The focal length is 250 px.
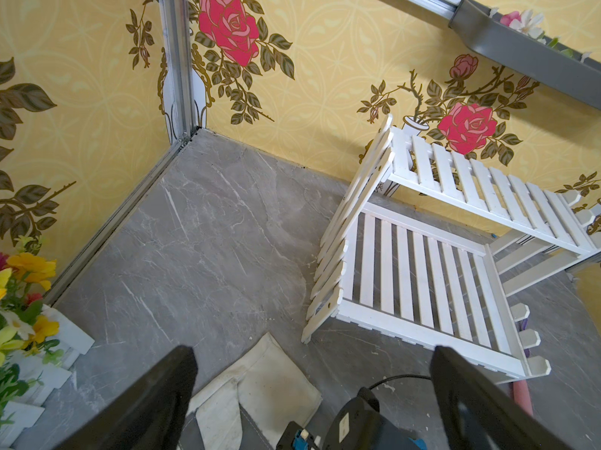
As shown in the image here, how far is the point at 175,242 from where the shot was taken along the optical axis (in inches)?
18.53

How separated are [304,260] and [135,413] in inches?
17.79

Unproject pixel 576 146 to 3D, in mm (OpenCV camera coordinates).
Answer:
(623, -166, 539)

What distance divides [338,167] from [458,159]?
0.379 metres

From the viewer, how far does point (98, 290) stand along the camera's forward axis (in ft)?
1.304

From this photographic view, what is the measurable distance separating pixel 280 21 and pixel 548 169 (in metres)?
0.700

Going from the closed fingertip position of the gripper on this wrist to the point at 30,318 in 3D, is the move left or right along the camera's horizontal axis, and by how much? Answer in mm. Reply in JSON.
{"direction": "left", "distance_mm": 256}

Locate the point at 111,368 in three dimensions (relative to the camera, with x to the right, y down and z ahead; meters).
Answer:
(-0.252, 0.180, 0.350)

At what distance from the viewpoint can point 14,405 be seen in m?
0.268

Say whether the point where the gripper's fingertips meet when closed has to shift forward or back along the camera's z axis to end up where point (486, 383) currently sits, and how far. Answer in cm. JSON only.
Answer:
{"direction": "back", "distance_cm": 2.4}

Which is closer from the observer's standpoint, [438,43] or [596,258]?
[438,43]

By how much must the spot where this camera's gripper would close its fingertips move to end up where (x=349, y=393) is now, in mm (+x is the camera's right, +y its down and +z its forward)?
(74, 201, 305)

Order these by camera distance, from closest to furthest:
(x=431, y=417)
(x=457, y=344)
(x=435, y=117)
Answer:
1. (x=457, y=344)
2. (x=431, y=417)
3. (x=435, y=117)

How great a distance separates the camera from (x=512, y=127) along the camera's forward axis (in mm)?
538

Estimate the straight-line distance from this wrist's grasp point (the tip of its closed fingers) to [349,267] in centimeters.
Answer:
28.4

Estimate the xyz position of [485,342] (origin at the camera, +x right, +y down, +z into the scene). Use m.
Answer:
(0.267, 0.158, 0.356)

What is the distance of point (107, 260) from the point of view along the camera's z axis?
0.424 m

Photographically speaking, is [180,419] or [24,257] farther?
[24,257]

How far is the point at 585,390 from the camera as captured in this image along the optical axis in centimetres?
51.0

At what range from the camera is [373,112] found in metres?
0.572

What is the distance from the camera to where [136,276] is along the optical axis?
0.422 m

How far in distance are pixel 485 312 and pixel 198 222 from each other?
21.21 inches

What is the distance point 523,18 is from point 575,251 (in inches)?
12.03

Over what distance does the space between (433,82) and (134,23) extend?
1.832 feet

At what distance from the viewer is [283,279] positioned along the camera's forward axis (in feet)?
1.587

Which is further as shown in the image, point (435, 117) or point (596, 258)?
point (596, 258)

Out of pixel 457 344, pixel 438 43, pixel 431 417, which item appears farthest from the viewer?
pixel 438 43
